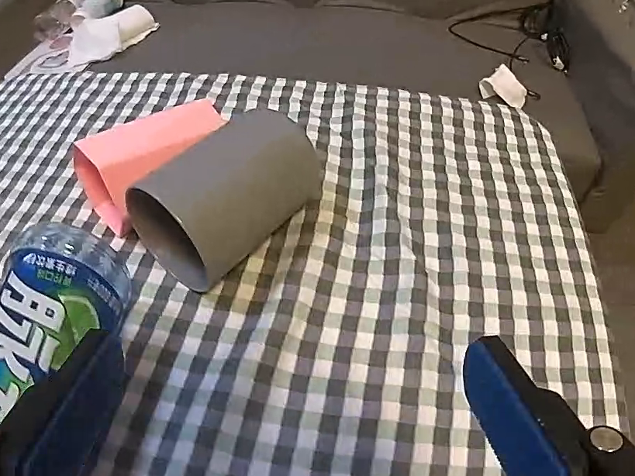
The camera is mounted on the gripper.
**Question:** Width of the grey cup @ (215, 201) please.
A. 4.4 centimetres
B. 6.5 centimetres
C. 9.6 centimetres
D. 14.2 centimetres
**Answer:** B

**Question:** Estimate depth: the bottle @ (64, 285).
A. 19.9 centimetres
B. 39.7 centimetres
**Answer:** A

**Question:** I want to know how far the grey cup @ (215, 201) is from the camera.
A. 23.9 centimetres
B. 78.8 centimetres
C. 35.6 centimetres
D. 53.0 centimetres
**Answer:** A

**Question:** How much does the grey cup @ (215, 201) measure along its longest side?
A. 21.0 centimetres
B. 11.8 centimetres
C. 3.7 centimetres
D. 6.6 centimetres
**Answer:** B

